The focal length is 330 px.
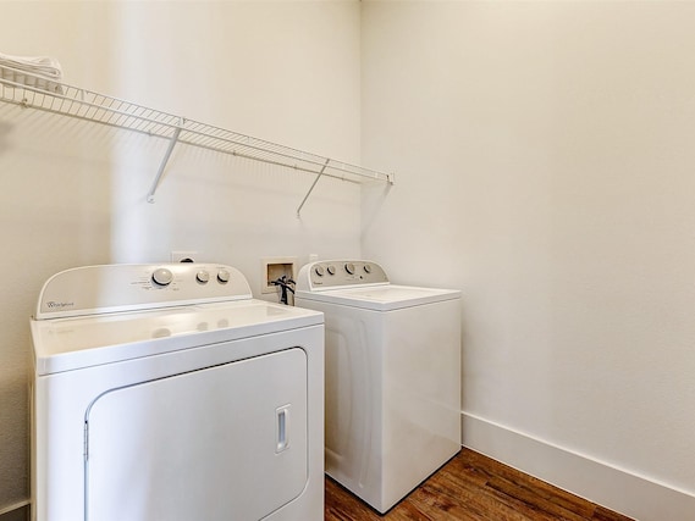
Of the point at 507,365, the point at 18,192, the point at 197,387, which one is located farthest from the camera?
the point at 507,365

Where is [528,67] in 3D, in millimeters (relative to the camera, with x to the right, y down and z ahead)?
(821, -876, 1476)

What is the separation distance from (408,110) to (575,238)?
1171 mm

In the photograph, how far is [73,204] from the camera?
120cm

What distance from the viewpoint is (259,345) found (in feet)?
3.00

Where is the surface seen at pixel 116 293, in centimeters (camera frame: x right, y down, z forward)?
(-76, 11, 108)

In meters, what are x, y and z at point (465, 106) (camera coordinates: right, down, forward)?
(0.62, -0.80, 1.69)

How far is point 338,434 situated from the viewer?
4.65 ft

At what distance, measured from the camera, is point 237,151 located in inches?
64.0

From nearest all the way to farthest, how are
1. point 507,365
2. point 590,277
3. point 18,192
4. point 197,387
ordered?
point 197,387 → point 18,192 → point 590,277 → point 507,365

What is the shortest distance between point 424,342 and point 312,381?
0.58 m

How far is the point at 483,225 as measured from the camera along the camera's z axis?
1.62m

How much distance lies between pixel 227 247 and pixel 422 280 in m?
1.06

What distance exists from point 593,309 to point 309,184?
1519mm

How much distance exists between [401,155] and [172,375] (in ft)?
5.55

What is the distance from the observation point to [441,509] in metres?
1.26

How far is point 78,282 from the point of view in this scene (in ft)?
3.39

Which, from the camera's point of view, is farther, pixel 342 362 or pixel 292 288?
pixel 292 288

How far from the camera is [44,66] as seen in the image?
3.07 feet

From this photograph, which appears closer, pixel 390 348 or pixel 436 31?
pixel 390 348

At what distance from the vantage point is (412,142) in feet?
6.35

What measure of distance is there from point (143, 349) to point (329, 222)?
1.44 meters

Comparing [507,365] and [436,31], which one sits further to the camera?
[436,31]
